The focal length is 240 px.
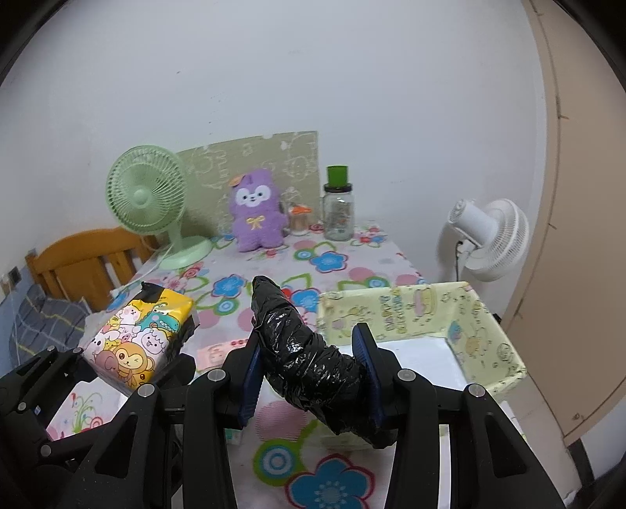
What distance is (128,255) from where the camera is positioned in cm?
68.2

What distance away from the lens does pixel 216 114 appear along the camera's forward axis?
53.3 centimetres

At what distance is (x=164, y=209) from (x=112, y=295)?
0.262m

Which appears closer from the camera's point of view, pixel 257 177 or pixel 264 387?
pixel 264 387

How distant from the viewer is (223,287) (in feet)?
1.535

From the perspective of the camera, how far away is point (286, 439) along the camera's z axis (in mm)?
212

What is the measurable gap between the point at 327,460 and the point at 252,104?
750 mm

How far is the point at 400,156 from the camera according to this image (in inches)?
25.40

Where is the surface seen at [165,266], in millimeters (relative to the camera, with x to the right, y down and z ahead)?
(-386, -4, 555)

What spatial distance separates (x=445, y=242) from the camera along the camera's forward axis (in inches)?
31.98

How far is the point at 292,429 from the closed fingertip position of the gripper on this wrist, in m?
0.169

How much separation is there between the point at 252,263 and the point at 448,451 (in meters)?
0.511

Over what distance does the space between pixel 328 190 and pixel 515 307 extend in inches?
47.36

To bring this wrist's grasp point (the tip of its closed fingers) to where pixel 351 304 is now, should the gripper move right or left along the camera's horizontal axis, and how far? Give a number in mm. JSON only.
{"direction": "right", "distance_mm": 45}

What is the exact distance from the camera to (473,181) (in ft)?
2.273

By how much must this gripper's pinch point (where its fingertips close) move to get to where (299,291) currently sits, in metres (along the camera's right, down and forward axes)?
(-0.022, 0.006, 0.312)

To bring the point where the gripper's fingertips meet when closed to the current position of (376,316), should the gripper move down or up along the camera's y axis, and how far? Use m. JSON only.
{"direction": "down", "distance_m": 0.022}

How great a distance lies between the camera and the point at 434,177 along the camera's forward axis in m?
0.685

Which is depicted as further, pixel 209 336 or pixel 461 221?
pixel 461 221

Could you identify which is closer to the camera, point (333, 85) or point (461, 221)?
point (333, 85)

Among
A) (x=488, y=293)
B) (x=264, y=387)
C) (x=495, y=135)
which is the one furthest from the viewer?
(x=488, y=293)

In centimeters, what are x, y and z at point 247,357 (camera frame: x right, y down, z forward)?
(-2.5, 3.5, 8.8)

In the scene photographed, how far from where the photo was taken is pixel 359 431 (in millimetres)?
87

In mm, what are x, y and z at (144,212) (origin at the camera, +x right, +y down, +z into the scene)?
(-368, -123, 431)

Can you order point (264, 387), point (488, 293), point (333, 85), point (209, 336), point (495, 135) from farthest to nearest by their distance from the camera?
point (488, 293)
point (495, 135)
point (333, 85)
point (209, 336)
point (264, 387)

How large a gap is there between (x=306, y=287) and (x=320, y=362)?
36.2 centimetres

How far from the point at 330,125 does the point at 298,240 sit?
338 mm
